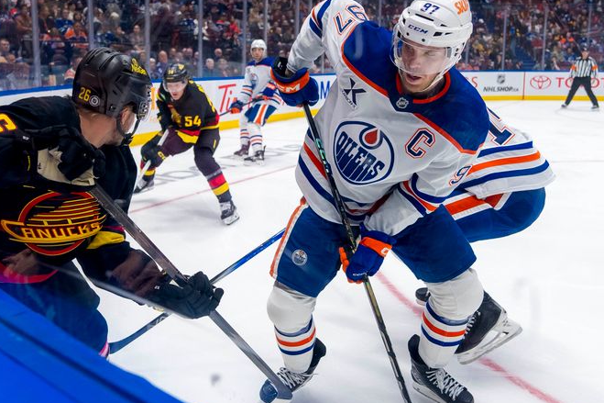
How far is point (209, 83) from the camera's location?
764cm

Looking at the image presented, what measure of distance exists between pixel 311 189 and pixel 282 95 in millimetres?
425

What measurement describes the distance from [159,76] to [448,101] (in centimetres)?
557

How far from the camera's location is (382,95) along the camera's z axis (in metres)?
1.63

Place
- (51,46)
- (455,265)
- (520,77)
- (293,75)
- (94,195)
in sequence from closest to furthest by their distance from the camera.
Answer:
(94,195) < (455,265) < (293,75) < (51,46) < (520,77)

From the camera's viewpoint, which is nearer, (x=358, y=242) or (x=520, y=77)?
(x=358, y=242)

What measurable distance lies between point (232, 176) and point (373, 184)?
3.41 metres

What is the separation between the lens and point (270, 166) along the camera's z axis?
538 cm

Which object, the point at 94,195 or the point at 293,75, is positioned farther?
the point at 293,75

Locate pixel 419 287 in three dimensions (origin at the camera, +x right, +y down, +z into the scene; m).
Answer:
(0.55, 0.40, 2.81)

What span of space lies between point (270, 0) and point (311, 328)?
6.33 metres

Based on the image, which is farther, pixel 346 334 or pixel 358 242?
pixel 346 334

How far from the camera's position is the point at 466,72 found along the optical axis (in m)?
4.05

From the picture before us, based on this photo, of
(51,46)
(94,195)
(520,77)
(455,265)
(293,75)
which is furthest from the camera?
(520,77)

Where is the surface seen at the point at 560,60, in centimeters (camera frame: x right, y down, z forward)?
(462, -253, 1068)

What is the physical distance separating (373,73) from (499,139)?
78cm

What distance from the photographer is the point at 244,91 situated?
246 inches

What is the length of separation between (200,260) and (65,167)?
1.92 metres

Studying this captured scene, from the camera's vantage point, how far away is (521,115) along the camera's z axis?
1001 cm

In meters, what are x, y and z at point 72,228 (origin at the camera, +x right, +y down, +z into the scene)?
(-0.55, 0.06, 1.49)

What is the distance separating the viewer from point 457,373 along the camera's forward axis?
208 centimetres

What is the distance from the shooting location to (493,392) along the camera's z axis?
194cm

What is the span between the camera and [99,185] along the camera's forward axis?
1.39m
